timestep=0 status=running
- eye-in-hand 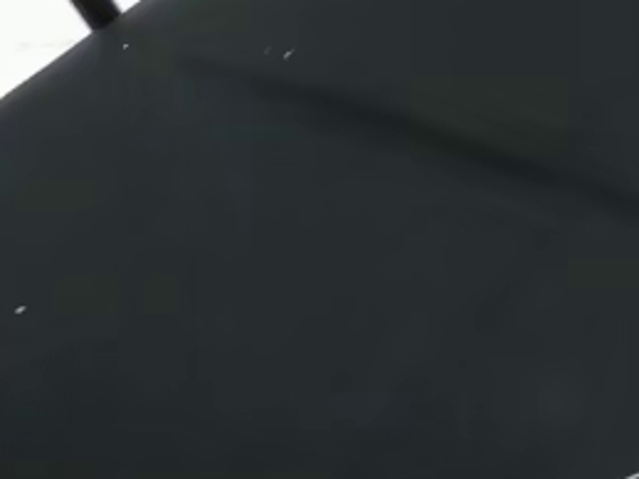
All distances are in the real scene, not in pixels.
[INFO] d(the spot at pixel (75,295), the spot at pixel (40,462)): 0.09 m
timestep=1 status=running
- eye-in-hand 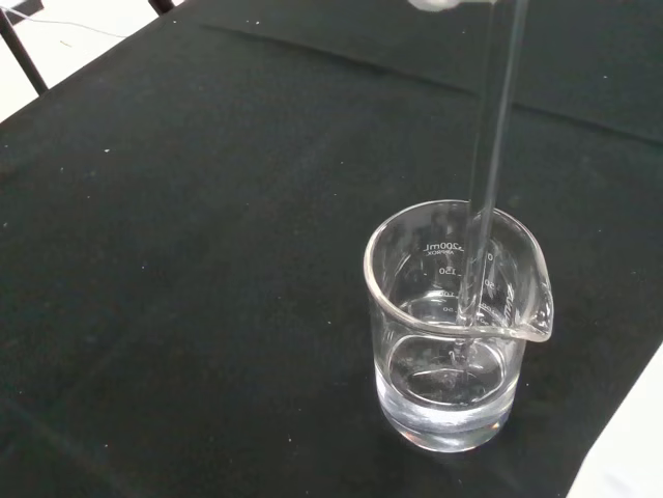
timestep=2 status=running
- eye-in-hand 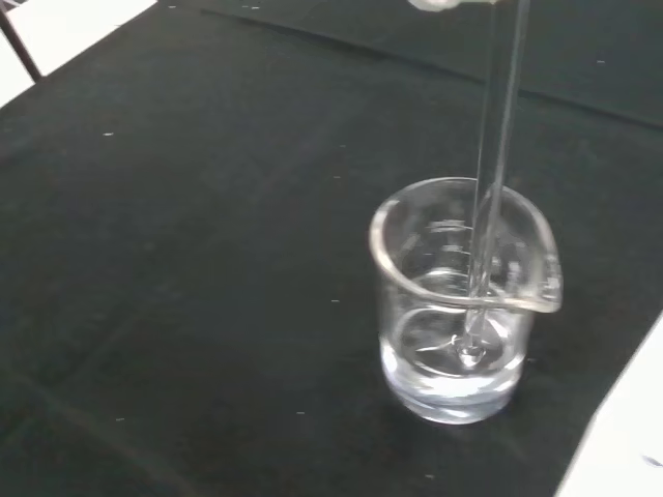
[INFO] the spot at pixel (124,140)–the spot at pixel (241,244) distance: 0.14 m
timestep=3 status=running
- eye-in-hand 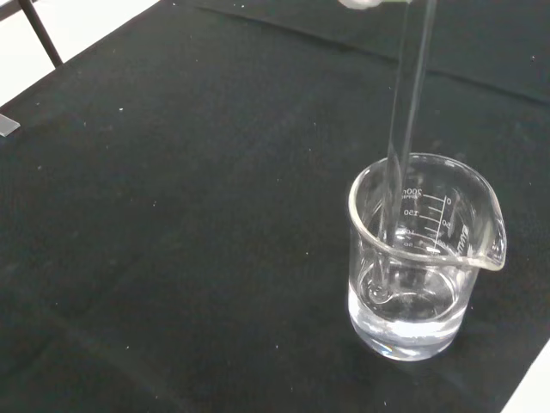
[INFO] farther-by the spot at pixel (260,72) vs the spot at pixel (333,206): 0.12 m
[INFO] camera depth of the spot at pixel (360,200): 0.26 m
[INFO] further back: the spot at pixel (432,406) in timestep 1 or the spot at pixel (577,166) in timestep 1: the spot at pixel (577,166) in timestep 1
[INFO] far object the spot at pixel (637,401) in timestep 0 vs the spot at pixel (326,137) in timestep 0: the spot at pixel (326,137) in timestep 0
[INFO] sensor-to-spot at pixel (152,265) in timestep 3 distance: 0.36 m
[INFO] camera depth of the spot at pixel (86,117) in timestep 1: 0.50 m
